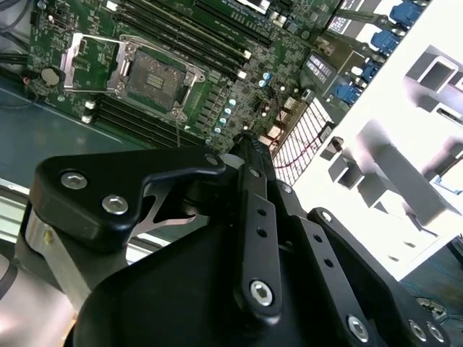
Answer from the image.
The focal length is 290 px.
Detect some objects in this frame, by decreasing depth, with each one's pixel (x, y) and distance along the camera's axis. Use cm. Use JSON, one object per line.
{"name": "green computer motherboard", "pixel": [149, 73], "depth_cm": 33.0}
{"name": "white metal grid", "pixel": [298, 150], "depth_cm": 26.6}
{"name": "blue connector", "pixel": [349, 94], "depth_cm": 21.2}
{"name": "blue connector", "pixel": [370, 69], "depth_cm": 20.6}
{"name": "blue connector", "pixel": [385, 41], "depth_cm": 19.5}

